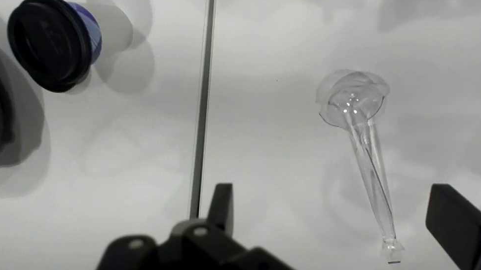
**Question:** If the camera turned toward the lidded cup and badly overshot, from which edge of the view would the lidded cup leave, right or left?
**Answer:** Right

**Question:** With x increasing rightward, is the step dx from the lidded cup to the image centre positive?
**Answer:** Yes

